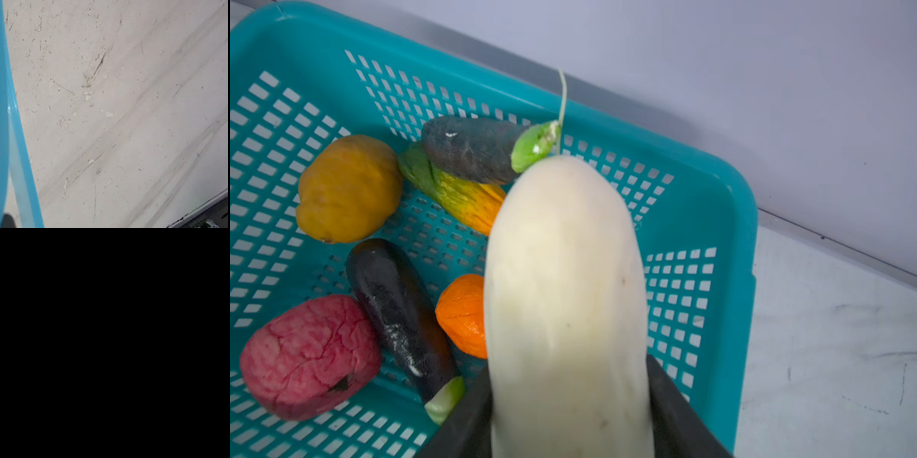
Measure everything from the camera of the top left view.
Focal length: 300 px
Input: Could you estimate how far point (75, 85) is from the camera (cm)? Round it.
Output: 27 cm
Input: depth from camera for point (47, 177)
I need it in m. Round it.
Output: 0.28 m
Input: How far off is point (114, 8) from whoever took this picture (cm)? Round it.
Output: 27 cm
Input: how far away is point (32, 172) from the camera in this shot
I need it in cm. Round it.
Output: 27 cm
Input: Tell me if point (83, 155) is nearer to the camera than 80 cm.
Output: Yes
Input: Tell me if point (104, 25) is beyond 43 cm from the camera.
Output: No
